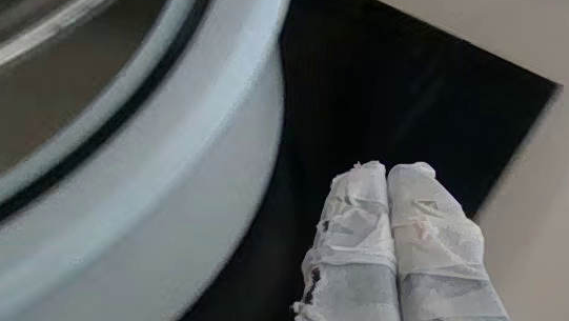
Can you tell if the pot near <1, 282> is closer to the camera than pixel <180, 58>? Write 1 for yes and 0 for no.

1

